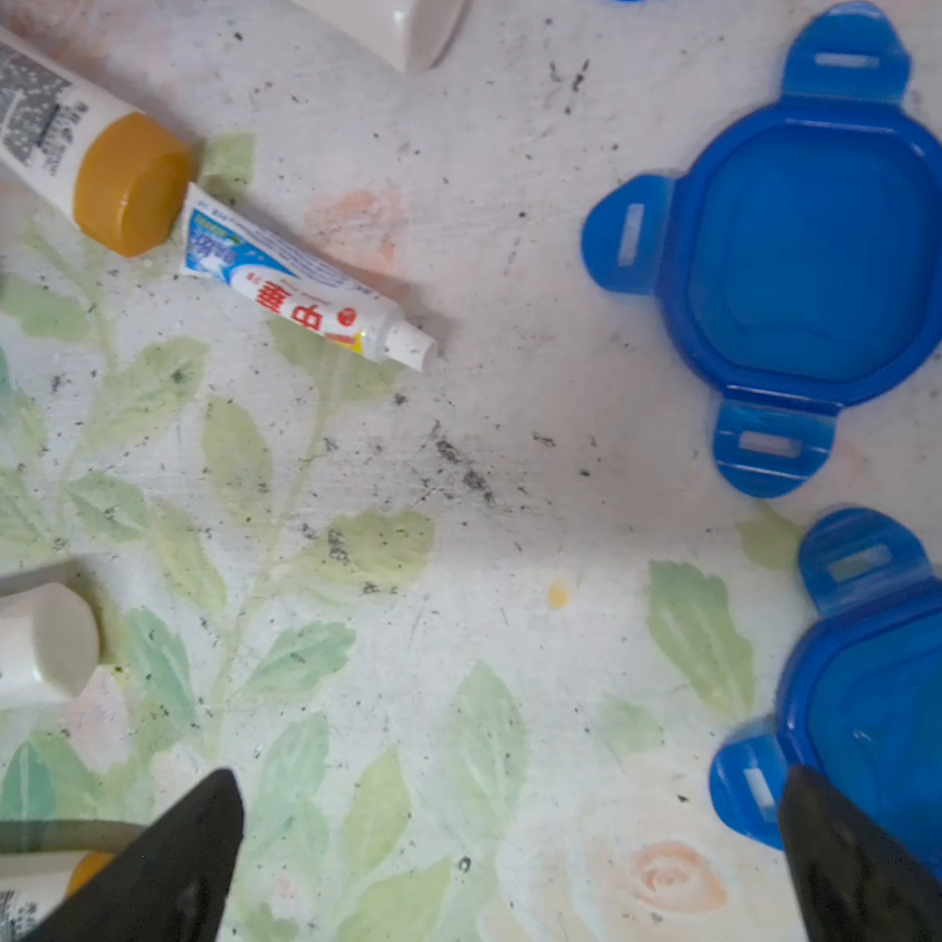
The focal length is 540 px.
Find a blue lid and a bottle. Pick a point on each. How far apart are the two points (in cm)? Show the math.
Blue lid: pixel (818, 254), depth ≈ 16.1 cm
Bottle: pixel (79, 144), depth ≈ 17.3 cm
Offset in the image plane ≈ 23.3 cm
Depth offset = 17.3 − 16.1 = 1.2 cm
Total distance = √(offset in the image plane² + depth offset²) = √(23.3² + 1.2²) = 23.3 cm
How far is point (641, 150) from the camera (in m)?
0.170
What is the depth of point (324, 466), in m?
0.190
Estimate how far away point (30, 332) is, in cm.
20.5
